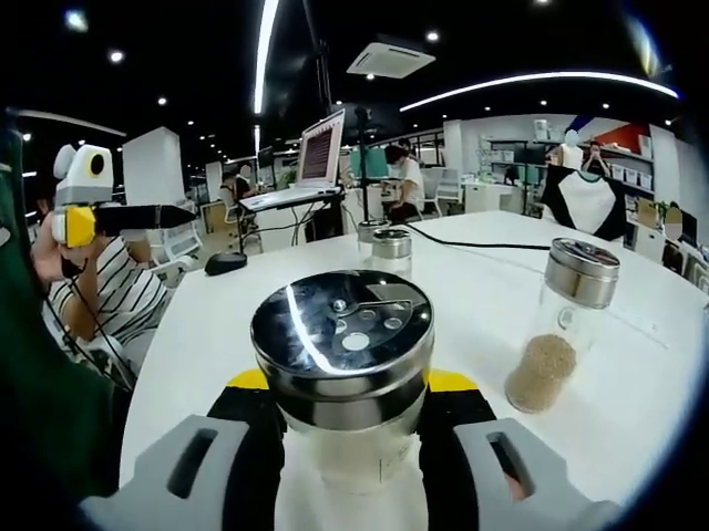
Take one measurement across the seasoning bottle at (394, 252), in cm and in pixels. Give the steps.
Actual size: about 4.3 cm
Opposite edges: (372, 251), (411, 254)
Size in the image = sqrt((411 - 372)^2 + (254 - 251)^2) = 39 px
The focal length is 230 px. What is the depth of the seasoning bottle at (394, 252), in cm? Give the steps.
Distance from the camera = focal length * actual size / size in the image = 230 * 4.3 / 39 = 25.4 cm
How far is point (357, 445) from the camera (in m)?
0.064
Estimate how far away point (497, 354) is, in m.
0.178
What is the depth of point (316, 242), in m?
0.570
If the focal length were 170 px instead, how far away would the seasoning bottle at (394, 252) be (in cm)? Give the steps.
Distance from the camera = focal length * actual size / size in the image = 170 * 4.3 / 39 = 18.7 cm
